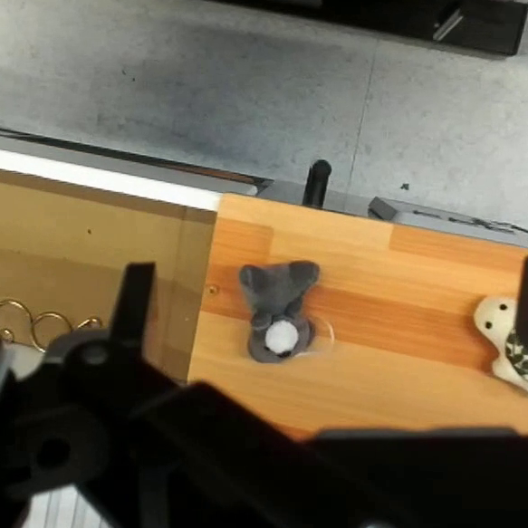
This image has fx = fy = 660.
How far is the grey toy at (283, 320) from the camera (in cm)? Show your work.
True size: about 5.9 cm
Endpoints: (278, 264), (287, 359)
Size in the image = sqrt((287 - 278)^2 + (359 - 264)^2) = 95 px
Distance from the camera = focal length * true size / size in the image = 660 * 5.9 / 95 = 41.0 cm
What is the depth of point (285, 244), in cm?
41.6
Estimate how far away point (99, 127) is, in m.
1.042
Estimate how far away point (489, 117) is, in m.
0.985
